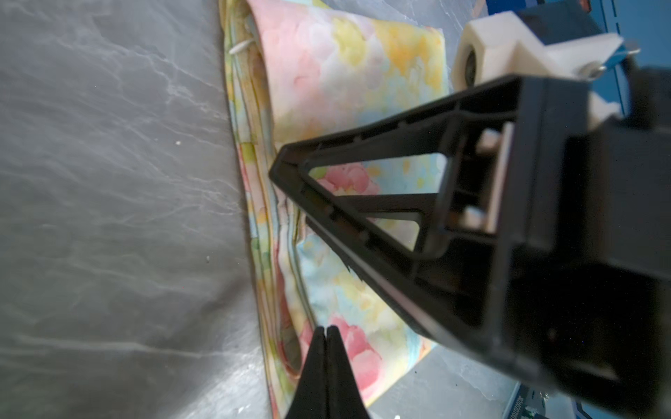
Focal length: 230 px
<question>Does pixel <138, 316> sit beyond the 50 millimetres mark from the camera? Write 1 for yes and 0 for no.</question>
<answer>1</answer>
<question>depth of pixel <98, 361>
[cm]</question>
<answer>Maybe 8.6 centimetres.</answer>
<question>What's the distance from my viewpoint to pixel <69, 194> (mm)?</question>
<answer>Its depth is about 86 millimetres.</answer>
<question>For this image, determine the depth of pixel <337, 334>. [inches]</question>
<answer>Approximately 3.4 inches.</answer>
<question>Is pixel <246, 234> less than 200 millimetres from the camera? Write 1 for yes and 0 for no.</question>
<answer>1</answer>
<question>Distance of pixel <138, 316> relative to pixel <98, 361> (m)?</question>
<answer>Looks like 0.017 metres.</answer>
